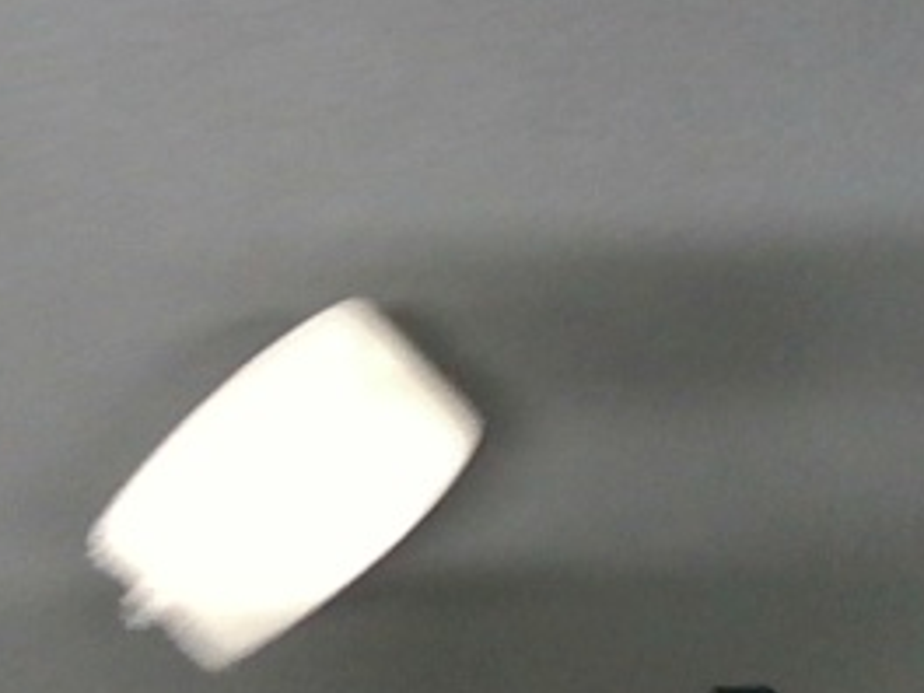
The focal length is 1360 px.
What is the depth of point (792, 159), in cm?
25.2
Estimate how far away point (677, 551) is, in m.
0.262
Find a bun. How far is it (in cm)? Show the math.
Location: (285, 484)
Edges: (203, 403), (359, 579)
Span in the image = √((359 − 203)² + (579 − 403)²) = 235 px
Actual span ≈ 4.1 cm
Depth = focal length × actual span ÷ span in the image = 1360 × 4.1 ÷ 235 = 23.7 cm
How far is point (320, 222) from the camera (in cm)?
25.4
